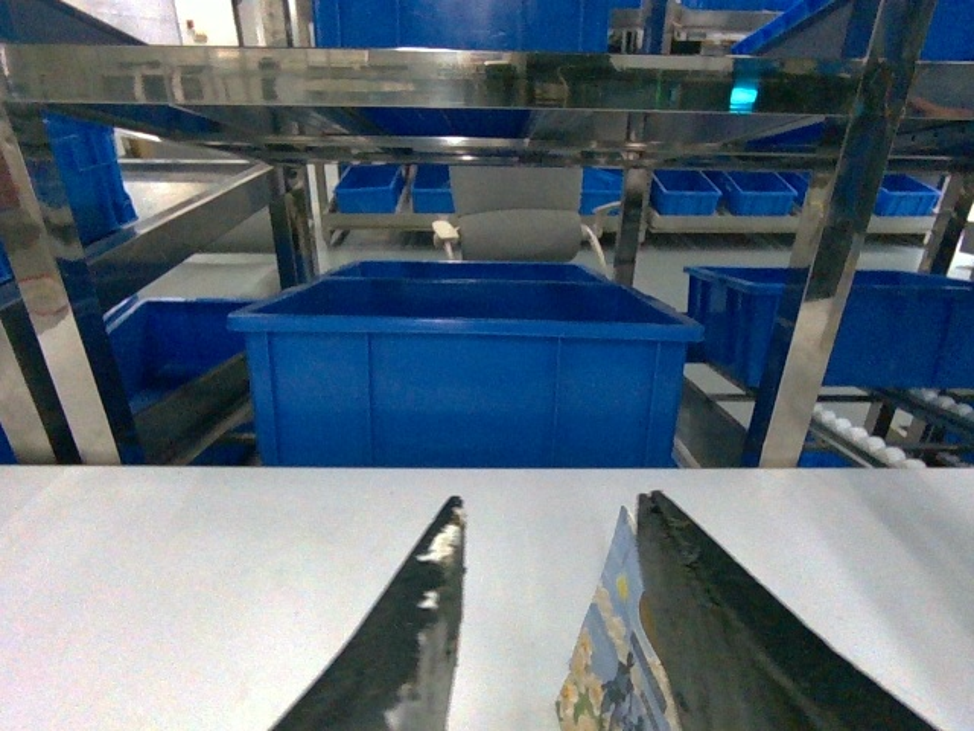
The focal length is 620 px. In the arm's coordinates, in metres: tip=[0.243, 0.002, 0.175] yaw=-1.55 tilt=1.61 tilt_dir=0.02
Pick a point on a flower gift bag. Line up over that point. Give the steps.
Flower gift bag: at (609, 655)
Where the gripper would land: below the picture
Error right in the picture: about 0.048 m
Error up in the picture: about 0.124 m
Picture right, in the arm's axes = (cos(yaw), sin(yaw)) = (cos(-1.55), sin(-1.55)) = (0.021, -1.000)
Picture up, in the arm's axes = (-sin(yaw), cos(yaw)) = (1.000, 0.021)
Move = error right * picture right + error up * picture up = 0.048 * (0.021, -1.000) + 0.124 * (1.000, 0.021) = (0.125, -0.045) m
Target = tip + move = (0.243, 0.002) + (0.125, -0.045) = (0.368, -0.043) m
Length of the move = sqrt(0.125^2 + (-0.045)^2) = 0.133 m
Lined up to begin with (within 0.02 m)? 0.133 >= 0.02, so no
